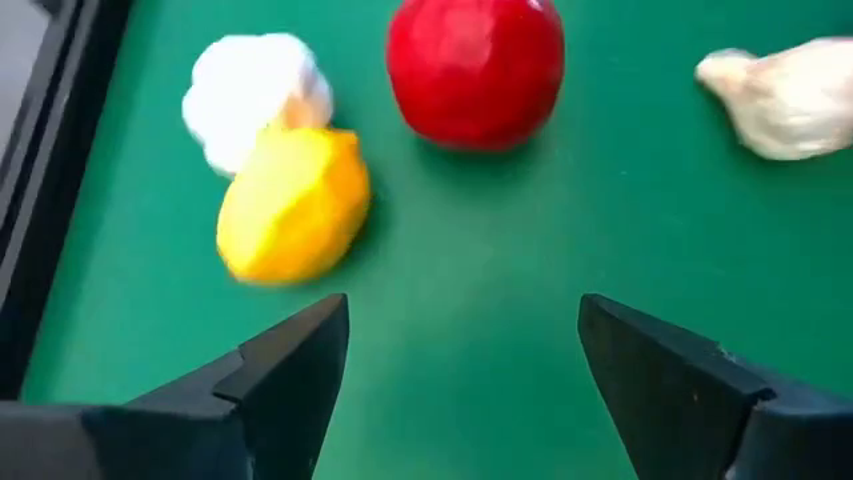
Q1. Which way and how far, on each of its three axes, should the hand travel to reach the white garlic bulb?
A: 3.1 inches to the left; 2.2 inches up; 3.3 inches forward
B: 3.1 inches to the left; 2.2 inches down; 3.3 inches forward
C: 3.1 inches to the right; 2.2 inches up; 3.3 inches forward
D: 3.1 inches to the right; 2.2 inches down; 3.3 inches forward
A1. A

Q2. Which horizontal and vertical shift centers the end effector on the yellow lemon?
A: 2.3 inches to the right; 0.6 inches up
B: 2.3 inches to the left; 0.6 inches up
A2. B

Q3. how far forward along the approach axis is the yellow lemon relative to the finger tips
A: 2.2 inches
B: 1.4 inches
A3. A

